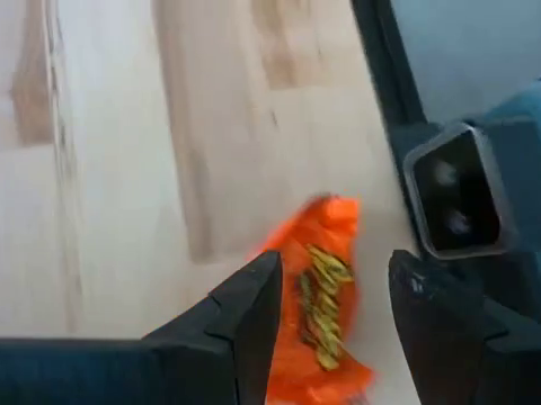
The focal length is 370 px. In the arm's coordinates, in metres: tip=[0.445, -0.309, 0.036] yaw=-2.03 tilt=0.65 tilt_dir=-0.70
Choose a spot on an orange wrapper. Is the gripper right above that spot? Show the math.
Orange wrapper: pixel (320, 304)
Going straight down, the gripper lands at: (323, 275)
Offset right in the picture: about -0.001 m
Offset up in the picture: about -0.009 m
Picture right, in the arm's axes = (cos(yaw), sin(yaw)) = (cos(-2.03), sin(-2.03)) = (-0.443, -0.896)
Picture up, in the arm's axes = (-sin(yaw), cos(yaw)) = (0.896, -0.443)
Move = offset right * picture right + offset up * picture up = -0.001 * (-0.443, -0.896) + (-0.009) * (0.896, -0.443) = (-0.008, 0.005) m
Target = tip + move = (0.445, -0.309) + (-0.008, 0.005) = (0.437, -0.304) m
Length of the move = sqrt((-0.008)^2 + 0.005^2) = 0.009 m
Lined up (within 0.02 m)? 0.009 < 0.02, so yes
